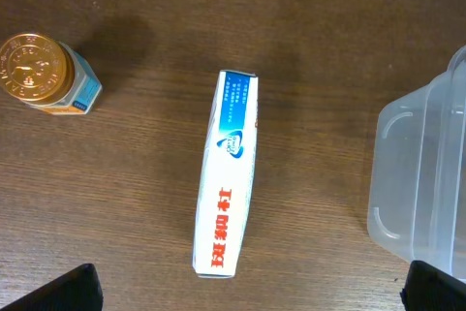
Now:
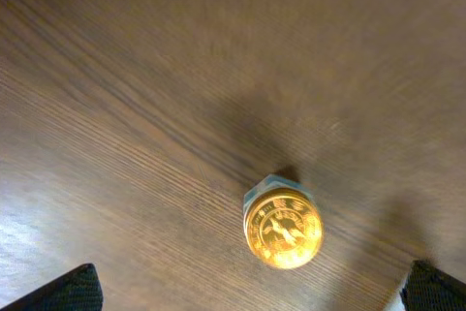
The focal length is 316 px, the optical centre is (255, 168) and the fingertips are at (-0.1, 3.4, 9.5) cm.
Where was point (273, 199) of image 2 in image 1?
[10, 41]
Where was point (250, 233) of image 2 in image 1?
[2, 80]
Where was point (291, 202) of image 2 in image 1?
[24, 39]
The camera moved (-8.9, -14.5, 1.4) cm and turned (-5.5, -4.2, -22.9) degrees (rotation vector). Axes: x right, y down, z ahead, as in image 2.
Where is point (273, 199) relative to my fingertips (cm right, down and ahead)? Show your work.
Match in image 1: (10, 41)
Lens distortion: small
With the camera's turn undone = (10, 41) rotated by (5.5, 4.2, 22.9) degrees = (106, -72)
Parallax in y = -72 - 199 = -271 px
Pixels from centre = -72 - 168 = -240 px
Depth = (focal length * move down - pixels from centre * move ahead) / parallax = (316 * (-14.5) - (-240) * 1.4) / (-271) = (-4582 - (-336)) / (-271) = -4246 / (-271) = 15.7 cm
Right of the camera = (x - centre x) * depth / focal length = (273 - 255) * 15.7 / 316 = 0.9 cm
Down from the camera = (y - centre y) * depth / focal length = (199 - 168) * 15.7 / 316 = 1.5 cm
Offset = (right, down, depth) - fingertips = (0.9, 1.5, 15.7) - (-0.1, 3.4, 9.5) = (1.0, -1.9, 6.2) cm
Would the fingertips close on that exact spot? no
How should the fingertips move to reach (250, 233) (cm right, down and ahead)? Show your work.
Match in image 1: (2, 80)
Lens distortion: small
With the camera's turn undone = (2, 80) rotated by (5.5, 4.2, 22.9) degrees = (86, -36)
Parallax in y = -36 - 233 = -269 px
Pixels from centre = -36 - 168 = -204 px
Depth = (focal length * move down - pixels from centre * move ahead) / parallax = (316 * (-14.5) - (-204) * 1.4) / (-269) = (-4582 - (-285.6)) / (-269) = -4296.4 / (-269) = 16.0 cm
Right of the camera = (x - centre x) * depth / focal length = (250 - 255) * 16.0 / 316 = -0.3 cm
Down from the camera = (y - centre y) * depth / focal length = (233 - 168) * 16.0 / 316 = 3.3 cm
Offset = (right, down, depth) - fingertips = (-0.3, 3.3, 16.0) - (-0.1, 3.4, 9.5) = (-0.2, -0.1, 6.5) cm
Would the fingertips close on that exact spot? no
